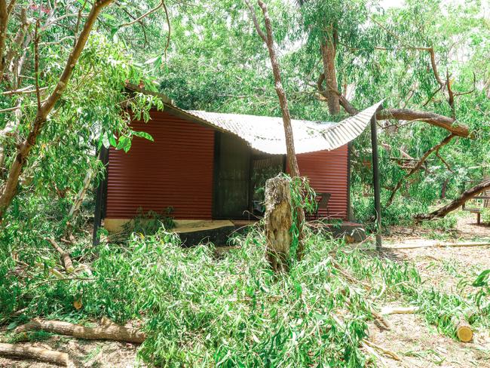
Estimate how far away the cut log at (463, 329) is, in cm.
376.6
